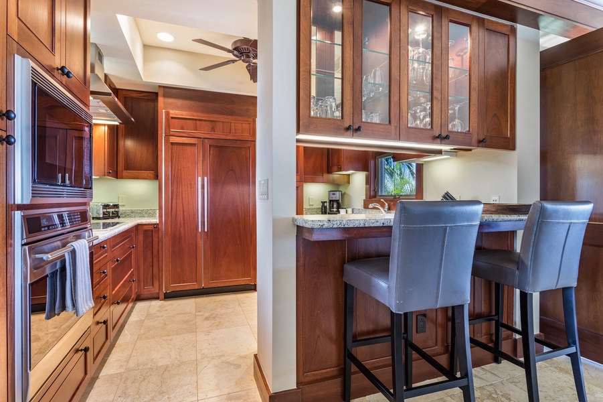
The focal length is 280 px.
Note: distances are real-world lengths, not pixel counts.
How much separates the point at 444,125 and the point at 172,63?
3090mm

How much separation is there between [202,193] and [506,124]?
3102 millimetres

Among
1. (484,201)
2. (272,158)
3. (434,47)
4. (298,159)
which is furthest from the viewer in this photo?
(298,159)

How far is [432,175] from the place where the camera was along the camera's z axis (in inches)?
107

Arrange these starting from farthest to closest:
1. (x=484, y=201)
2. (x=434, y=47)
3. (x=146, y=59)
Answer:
1. (x=146, y=59)
2. (x=484, y=201)
3. (x=434, y=47)

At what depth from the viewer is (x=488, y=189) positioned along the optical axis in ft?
7.57

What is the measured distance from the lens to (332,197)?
4422 millimetres

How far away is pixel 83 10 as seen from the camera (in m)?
1.69

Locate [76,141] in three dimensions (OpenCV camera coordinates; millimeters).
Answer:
(-1232, -325, 1549)

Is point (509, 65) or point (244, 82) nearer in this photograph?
point (509, 65)

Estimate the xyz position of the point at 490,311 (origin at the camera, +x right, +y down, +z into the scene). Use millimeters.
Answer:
(1403, 816, 2094)

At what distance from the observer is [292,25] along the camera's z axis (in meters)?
1.57

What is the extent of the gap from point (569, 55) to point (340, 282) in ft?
8.38

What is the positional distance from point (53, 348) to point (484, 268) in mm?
2273

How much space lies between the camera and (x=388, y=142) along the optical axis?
6.24 ft

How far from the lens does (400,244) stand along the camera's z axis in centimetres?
118

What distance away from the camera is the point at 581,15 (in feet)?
6.97

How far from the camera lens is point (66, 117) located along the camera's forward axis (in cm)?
142

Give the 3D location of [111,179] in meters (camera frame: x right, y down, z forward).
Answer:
(-2.45, -0.27, 3.64)

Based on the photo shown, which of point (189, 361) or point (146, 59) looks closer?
point (189, 361)

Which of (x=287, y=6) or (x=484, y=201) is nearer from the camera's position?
(x=287, y=6)

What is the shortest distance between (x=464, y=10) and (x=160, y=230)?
3546 millimetres

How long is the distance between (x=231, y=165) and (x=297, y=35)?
2.22m
